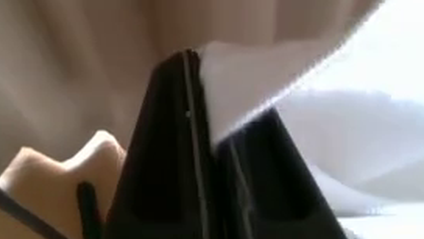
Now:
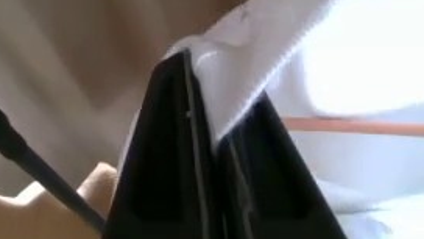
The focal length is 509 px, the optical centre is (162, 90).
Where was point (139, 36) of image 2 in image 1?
[54, 16]
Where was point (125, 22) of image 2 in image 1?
[38, 2]
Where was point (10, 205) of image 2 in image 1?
out of view
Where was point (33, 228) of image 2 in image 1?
out of view
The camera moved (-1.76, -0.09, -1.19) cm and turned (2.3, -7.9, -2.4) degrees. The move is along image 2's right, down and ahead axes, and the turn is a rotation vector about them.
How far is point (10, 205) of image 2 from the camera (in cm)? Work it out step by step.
In image 1: out of view, so can't triangulate
Estimated depth ≈ 141.4 cm
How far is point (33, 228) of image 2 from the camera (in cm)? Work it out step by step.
In image 1: out of view, so can't triangulate
Estimated depth ≈ 135.8 cm
